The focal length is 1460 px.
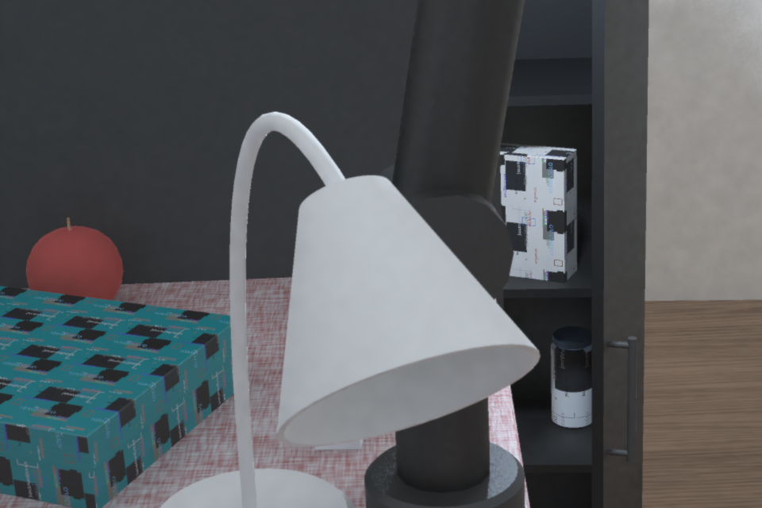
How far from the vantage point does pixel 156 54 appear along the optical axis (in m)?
1.218

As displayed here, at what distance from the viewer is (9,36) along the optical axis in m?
1.215

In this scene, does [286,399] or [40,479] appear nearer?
[286,399]

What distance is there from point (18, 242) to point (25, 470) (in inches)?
15.32

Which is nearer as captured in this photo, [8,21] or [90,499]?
[90,499]

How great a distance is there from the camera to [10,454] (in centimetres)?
93.0

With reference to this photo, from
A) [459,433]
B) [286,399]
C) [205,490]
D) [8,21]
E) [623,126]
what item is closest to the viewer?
[286,399]

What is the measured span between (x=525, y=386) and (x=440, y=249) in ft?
6.138

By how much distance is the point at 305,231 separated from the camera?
23.29 inches

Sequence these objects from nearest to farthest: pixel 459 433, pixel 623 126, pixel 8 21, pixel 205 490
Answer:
pixel 459 433 → pixel 205 490 → pixel 8 21 → pixel 623 126

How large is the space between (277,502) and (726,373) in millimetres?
2438

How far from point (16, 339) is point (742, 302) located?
274.2cm

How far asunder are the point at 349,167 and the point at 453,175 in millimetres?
472

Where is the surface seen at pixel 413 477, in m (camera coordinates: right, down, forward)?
(0.019, 0.130, 0.854)

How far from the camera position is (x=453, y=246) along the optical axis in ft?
2.575

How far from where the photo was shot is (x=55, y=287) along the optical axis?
1.187m

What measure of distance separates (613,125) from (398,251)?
117.9 centimetres

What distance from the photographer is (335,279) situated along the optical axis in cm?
56.6

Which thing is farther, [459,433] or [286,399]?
[459,433]

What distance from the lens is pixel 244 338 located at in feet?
2.680

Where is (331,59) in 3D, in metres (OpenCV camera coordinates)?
(-0.041, -0.162, 1.218)

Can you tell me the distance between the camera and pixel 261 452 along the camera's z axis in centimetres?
98.2

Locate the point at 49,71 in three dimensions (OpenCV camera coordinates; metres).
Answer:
(-0.277, -0.153, 1.224)
